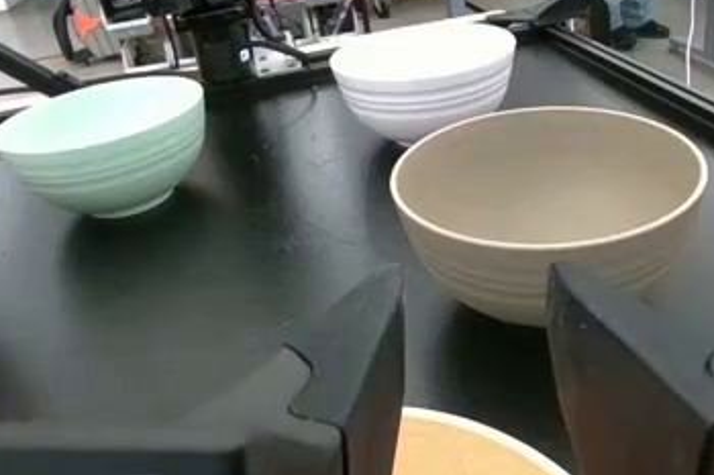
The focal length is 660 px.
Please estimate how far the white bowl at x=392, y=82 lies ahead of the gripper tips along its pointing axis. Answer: 38 centimeters
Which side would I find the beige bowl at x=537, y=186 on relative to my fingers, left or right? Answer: right
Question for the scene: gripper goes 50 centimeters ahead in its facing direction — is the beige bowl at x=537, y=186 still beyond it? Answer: no
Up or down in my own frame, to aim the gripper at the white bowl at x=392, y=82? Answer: down
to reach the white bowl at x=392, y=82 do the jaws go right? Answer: no
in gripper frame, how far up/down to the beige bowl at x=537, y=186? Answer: 9 centimeters down
